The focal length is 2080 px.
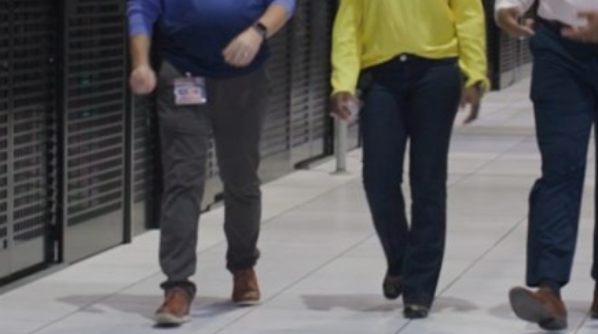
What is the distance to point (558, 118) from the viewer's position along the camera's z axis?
6.25m

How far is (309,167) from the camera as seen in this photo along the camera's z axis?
1156 cm

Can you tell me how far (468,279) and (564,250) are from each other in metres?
1.12

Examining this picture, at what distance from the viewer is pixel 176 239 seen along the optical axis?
640 centimetres

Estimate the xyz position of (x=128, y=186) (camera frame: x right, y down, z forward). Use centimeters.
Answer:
(-68, 8, 827)

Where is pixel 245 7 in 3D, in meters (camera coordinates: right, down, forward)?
(-0.17, -0.49, 6.40)

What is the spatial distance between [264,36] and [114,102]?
1924 mm

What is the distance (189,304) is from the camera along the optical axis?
6408mm

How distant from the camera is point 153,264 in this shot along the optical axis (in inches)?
303

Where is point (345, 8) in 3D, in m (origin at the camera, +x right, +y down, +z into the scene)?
(0.15, -0.49, 6.45)

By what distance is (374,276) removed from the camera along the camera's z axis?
7.42 meters

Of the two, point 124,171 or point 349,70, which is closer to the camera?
point 349,70

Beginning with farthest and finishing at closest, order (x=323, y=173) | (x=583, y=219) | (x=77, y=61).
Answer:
(x=323, y=173) > (x=583, y=219) > (x=77, y=61)

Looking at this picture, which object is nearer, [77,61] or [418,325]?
[418,325]

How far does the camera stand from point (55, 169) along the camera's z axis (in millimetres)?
7497

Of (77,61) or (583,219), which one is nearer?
(77,61)

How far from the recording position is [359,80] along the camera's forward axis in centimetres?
650

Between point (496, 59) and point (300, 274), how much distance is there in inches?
469

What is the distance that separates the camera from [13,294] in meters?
6.98

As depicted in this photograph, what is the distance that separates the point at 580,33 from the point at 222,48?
1118 millimetres

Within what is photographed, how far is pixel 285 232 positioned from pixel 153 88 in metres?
2.41

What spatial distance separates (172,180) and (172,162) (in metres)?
0.05

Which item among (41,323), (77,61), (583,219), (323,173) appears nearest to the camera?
(41,323)
